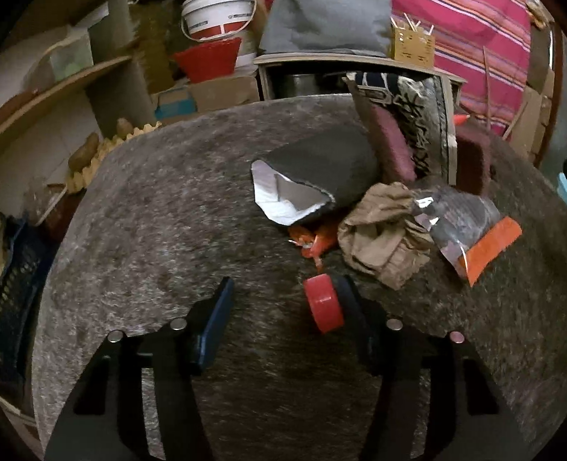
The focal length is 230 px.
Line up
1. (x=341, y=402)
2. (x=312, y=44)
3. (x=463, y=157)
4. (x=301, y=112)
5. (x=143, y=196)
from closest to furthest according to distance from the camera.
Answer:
(x=341, y=402), (x=463, y=157), (x=143, y=196), (x=301, y=112), (x=312, y=44)

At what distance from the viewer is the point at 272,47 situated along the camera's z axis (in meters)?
0.673

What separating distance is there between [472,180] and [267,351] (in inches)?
7.36

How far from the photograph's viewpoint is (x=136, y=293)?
13.3cm

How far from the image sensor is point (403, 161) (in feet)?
0.380

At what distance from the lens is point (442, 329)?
0.097m

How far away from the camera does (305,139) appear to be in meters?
0.133

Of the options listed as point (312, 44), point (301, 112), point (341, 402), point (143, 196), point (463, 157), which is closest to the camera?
point (341, 402)

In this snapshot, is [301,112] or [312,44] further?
[312,44]

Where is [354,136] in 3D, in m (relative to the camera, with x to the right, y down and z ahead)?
(0.045, -0.060, 0.131)

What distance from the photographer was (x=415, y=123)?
12.9 cm

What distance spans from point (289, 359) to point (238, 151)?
0.706 ft

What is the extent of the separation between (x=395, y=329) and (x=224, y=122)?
1.037 feet

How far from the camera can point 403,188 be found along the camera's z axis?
107mm

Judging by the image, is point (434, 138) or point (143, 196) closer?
point (434, 138)

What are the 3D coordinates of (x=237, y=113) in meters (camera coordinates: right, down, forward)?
(-0.070, -0.175, 0.302)

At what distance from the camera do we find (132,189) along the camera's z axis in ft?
0.708

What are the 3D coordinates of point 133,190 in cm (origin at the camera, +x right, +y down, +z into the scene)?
(-17.2, -4.5, 21.4)

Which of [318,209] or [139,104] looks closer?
[318,209]

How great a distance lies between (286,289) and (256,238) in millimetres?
44

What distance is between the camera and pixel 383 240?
0.376 feet

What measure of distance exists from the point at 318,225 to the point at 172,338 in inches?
4.01
